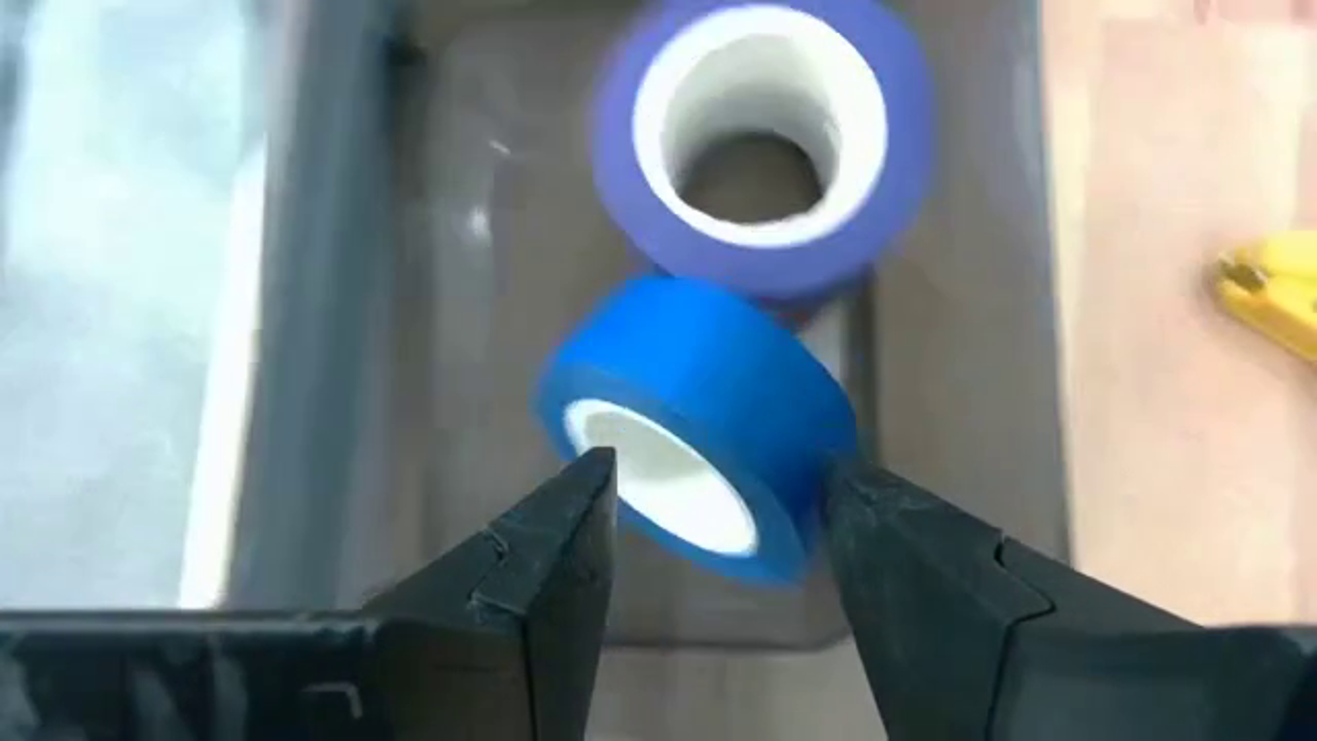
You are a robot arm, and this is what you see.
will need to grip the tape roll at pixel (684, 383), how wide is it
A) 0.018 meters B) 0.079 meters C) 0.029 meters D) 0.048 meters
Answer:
D
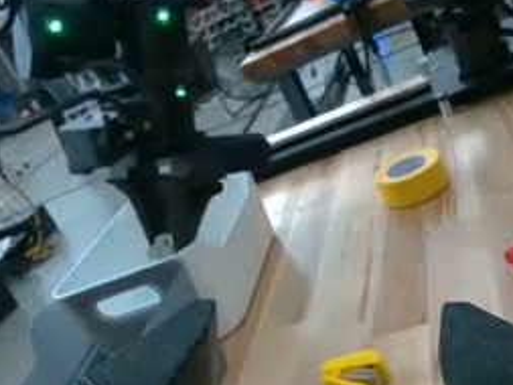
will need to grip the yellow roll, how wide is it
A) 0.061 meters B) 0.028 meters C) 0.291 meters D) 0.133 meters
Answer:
A
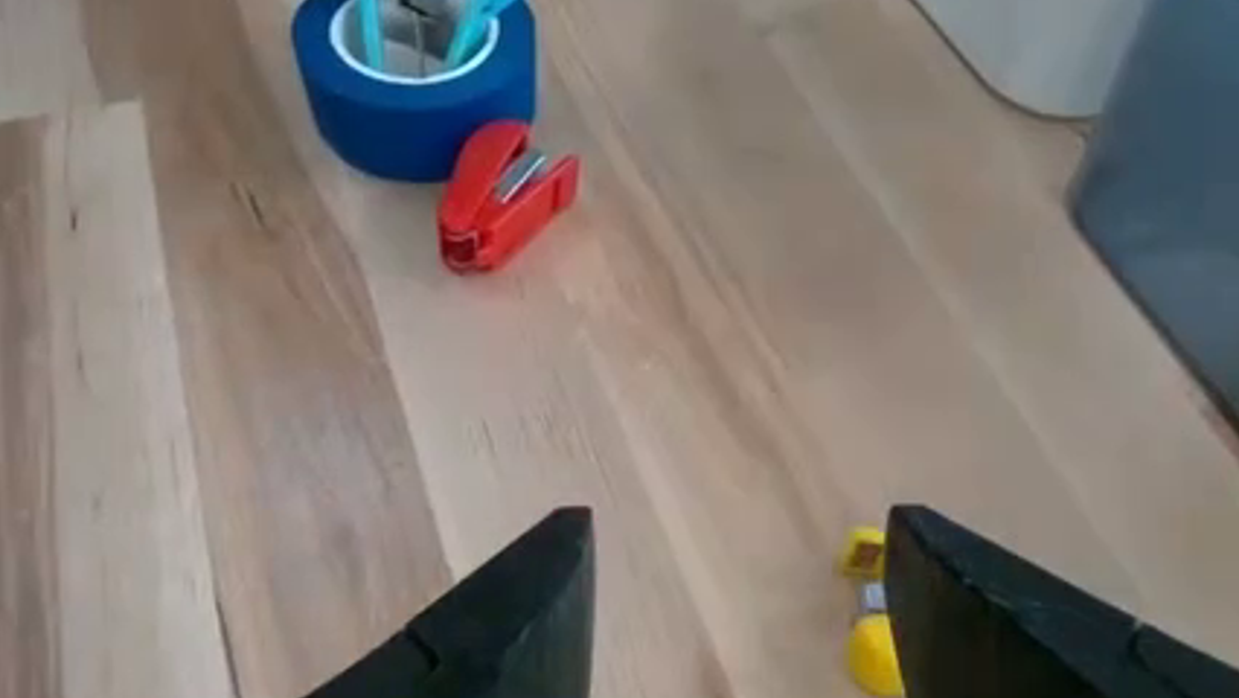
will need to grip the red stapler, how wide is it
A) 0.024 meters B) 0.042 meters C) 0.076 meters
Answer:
A
